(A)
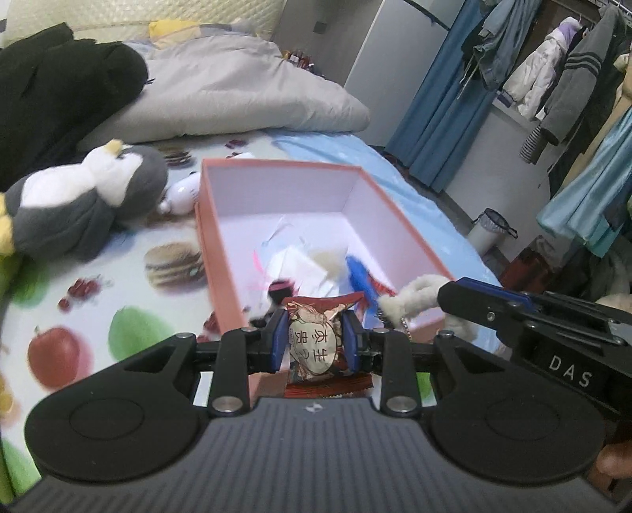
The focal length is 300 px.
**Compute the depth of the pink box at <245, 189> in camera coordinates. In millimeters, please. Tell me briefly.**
Somewhere near 490 millimetres.

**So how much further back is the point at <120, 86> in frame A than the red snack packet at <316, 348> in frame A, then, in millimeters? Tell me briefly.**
It's 272 millimetres deeper.

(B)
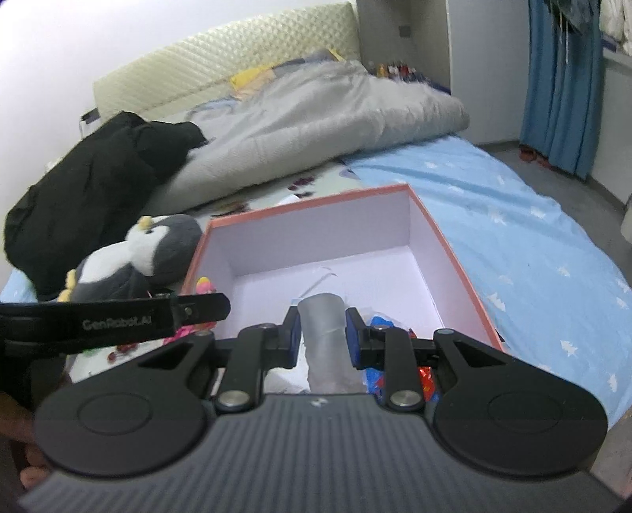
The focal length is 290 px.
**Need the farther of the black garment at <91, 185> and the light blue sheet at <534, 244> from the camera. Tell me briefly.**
The black garment, by depth.

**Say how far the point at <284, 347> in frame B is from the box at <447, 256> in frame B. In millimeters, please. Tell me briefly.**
Roughly 261 millimetres.

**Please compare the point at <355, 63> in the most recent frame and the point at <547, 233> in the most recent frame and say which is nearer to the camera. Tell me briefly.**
The point at <547, 233> in the most recent frame is nearer.

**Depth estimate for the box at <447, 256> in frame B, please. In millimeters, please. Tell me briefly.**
That's 304 millimetres.

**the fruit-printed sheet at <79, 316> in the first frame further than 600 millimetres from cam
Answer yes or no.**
no

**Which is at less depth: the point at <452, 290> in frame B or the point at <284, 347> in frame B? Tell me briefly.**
It's the point at <284, 347> in frame B.

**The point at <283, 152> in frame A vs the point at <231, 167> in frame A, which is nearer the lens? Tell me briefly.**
The nearer one is the point at <231, 167> in frame A.

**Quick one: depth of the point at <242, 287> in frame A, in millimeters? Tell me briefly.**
It's about 422 millimetres away.

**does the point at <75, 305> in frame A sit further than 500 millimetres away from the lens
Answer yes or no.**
no

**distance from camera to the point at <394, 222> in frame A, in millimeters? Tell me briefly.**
Maybe 501 millimetres.

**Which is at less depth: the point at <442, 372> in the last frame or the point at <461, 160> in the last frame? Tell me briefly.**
The point at <442, 372> in the last frame is in front.

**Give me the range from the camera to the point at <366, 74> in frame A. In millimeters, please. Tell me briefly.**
Its depth is about 1730 millimetres.

